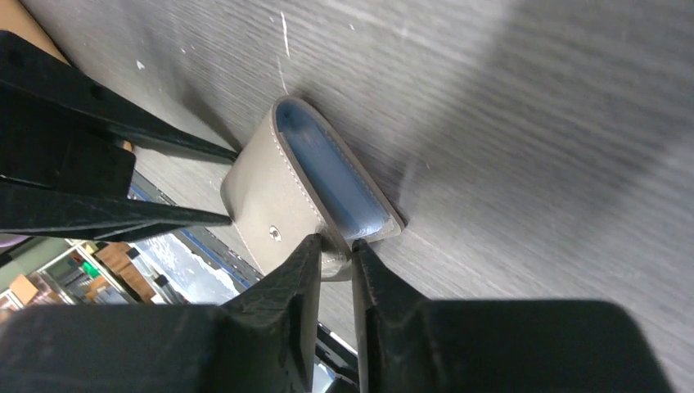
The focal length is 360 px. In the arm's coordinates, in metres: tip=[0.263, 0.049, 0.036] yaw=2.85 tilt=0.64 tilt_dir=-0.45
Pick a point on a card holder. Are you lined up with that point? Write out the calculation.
Card holder: at (299, 190)
Spot straight below the gripper: (374, 202)
Error right in the picture: about -0.018 m
Error up in the picture: about 0.021 m
Picture right, in the arm's axes = (cos(yaw), sin(yaw)) = (cos(2.85), sin(2.85)) = (-0.958, 0.287)
Picture up, in the arm's axes = (-sin(yaw), cos(yaw)) = (-0.287, -0.958)
Move = error right * picture right + error up * picture up = -0.018 * (-0.958, 0.287) + 0.021 * (-0.287, -0.958) = (0.011, -0.025) m
Goal = tip + move = (0.263, 0.049) + (0.011, -0.025) = (0.274, 0.024) m
Length of the move = sqrt(0.011^2 + (-0.025)^2) = 0.027 m
Lined up (within 0.02 m)? 0.027 >= 0.02, so no
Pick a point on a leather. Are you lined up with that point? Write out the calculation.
Leather: at (271, 200)
Spot straight below the gripper: (374, 202)
Error right in the picture: about -0.038 m
Error up in the picture: about 0.002 m
Picture right, in the arm's axes = (cos(yaw), sin(yaw)) = (cos(2.85), sin(2.85)) = (-0.958, 0.287)
Picture up, in the arm's axes = (-sin(yaw), cos(yaw)) = (-0.287, -0.958)
Move = error right * picture right + error up * picture up = -0.038 * (-0.958, 0.287) + 0.002 * (-0.287, -0.958) = (0.036, -0.013) m
Goal = tip + move = (0.263, 0.049) + (0.036, -0.013) = (0.299, 0.036) m
Length of the move = sqrt(0.036^2 + (-0.013)^2) = 0.038 m
Lined up (within 0.02 m)? 0.038 >= 0.02, so no
